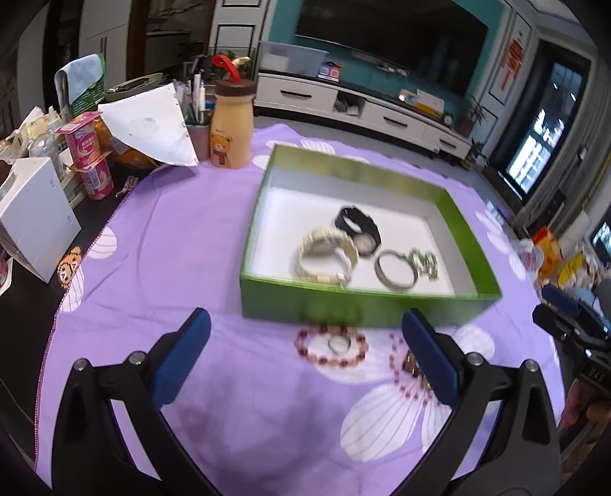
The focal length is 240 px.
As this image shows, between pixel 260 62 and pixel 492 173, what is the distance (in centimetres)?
278.9

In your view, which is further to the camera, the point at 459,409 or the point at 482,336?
the point at 482,336

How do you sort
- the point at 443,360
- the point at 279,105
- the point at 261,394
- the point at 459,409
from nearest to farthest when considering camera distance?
1. the point at 459,409
2. the point at 443,360
3. the point at 261,394
4. the point at 279,105

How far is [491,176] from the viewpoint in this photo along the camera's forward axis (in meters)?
2.125

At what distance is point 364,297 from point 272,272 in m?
0.108

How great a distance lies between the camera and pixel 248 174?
0.351 m

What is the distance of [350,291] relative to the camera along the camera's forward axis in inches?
6.35

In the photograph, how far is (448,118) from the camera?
171.6 cm

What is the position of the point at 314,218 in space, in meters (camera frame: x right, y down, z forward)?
(0.013, -0.032, 0.312)

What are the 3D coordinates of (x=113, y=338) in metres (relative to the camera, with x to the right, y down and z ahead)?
(-0.178, 0.090, 0.150)

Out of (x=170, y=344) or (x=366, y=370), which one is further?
(x=366, y=370)

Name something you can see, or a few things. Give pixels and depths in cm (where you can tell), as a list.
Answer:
- green box [305, 301]: 17.3 cm
- white box [34, 218]
- cream bear bottle [231, 125]: 30.2 cm
- black watch [359, 228]
- red bead bracelet [335, 360]
- pen cup [198, 133]: 31.7 cm

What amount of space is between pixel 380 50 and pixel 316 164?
1938 mm

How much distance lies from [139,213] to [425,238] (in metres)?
0.419

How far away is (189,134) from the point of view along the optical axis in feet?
1.028

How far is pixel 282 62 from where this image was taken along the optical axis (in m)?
1.329

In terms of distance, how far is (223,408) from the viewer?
0.145 meters

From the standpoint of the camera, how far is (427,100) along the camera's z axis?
5.564 ft
